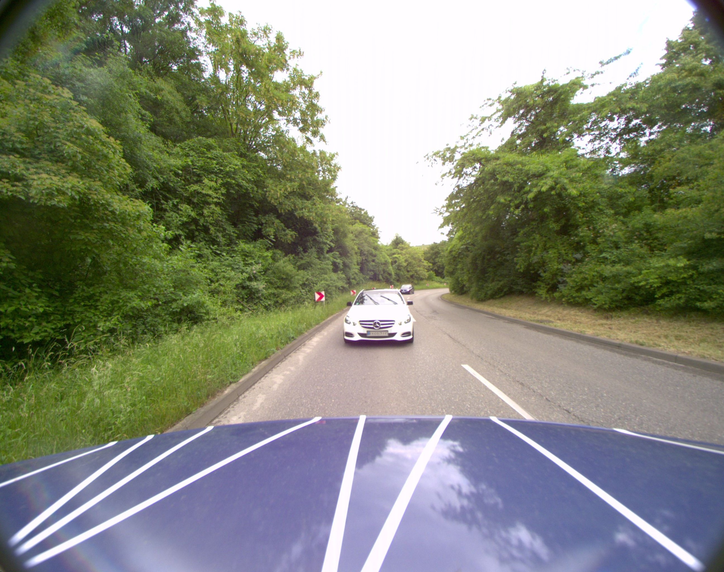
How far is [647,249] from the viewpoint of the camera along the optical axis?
8.58 m

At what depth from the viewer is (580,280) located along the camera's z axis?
9.21m

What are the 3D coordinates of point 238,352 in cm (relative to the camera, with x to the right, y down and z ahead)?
(-230, 117, 469)

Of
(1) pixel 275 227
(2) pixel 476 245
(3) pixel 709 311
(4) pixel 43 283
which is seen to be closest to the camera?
(4) pixel 43 283

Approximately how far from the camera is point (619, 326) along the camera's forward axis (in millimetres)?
7368

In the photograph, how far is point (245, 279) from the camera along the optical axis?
8879 mm

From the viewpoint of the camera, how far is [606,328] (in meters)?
7.51

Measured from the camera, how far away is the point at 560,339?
7.16m

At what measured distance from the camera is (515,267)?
500 inches

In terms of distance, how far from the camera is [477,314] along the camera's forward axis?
13.5 m

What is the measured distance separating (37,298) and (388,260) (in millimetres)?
45308

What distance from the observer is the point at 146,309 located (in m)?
5.00

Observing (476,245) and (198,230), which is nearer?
(198,230)

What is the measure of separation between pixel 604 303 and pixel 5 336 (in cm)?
1279

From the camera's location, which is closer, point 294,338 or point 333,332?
point 294,338

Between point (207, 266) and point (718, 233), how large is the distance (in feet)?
45.0

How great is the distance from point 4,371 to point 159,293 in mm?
2000

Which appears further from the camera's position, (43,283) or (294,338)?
(294,338)

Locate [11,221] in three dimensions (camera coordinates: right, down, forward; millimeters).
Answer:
(-4255, -812, 3070)

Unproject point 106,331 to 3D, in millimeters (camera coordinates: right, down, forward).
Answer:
(-3910, 645, 3865)

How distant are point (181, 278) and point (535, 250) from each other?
13.0 m

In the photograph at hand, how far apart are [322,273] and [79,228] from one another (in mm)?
11960

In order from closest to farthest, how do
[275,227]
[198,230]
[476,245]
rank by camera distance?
[198,230] → [275,227] → [476,245]
